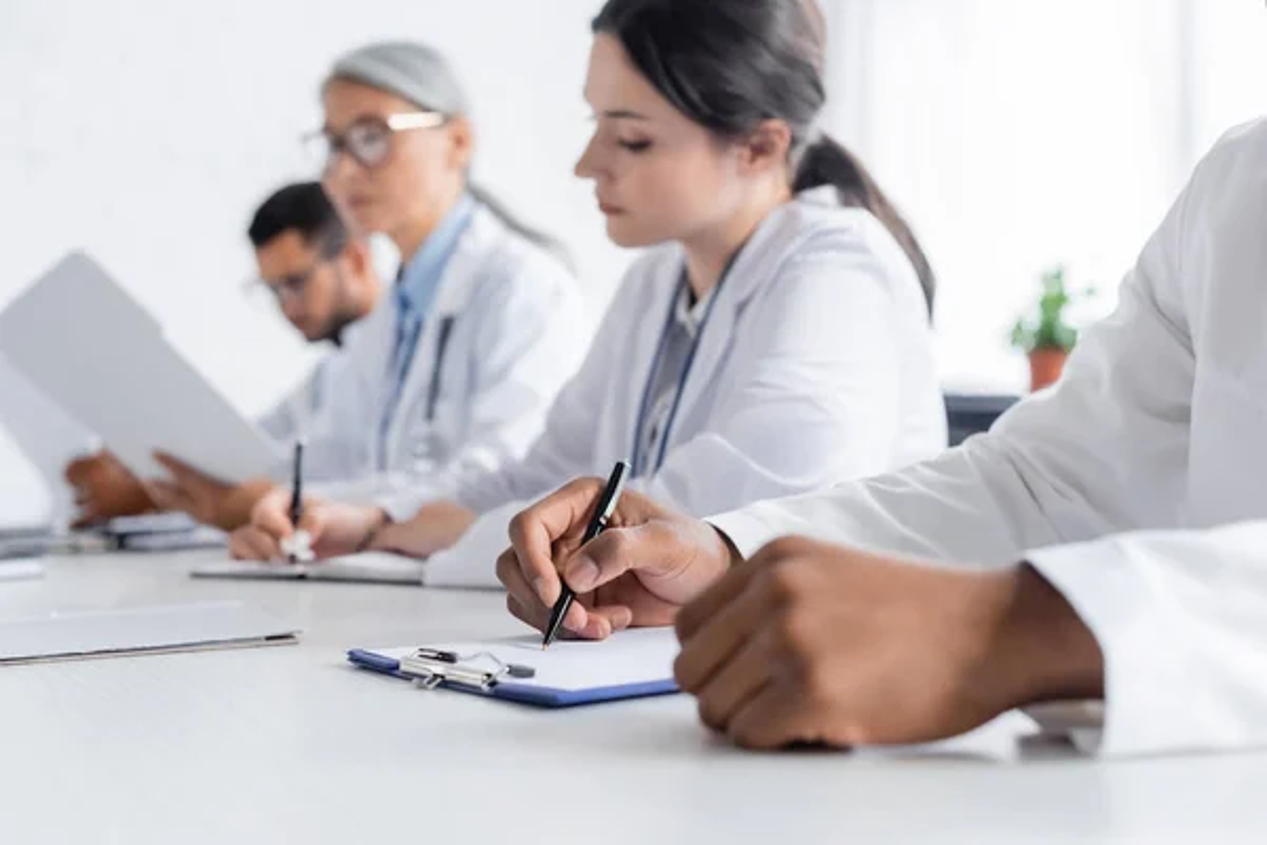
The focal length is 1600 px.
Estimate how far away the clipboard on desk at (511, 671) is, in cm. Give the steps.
Edge pixels: (354, 665), (677, 644)
Real span ≈ 19.5 cm
Span in the image = √((677 - 354)² + (665 - 644)²) = 324 px
Distance = focal length · real span / span in the image = 1600 · 19.5 / 324 = 96.3 cm
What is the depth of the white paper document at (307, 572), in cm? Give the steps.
Edge pixels: (195, 567), (424, 576)
Real span ≈ 26.0 cm
Span in the image = √((424 - 195)² + (576 - 567)²) = 229 px
Distance = focal length · real span / span in the image = 1600 · 26.0 / 229 = 181.7 cm
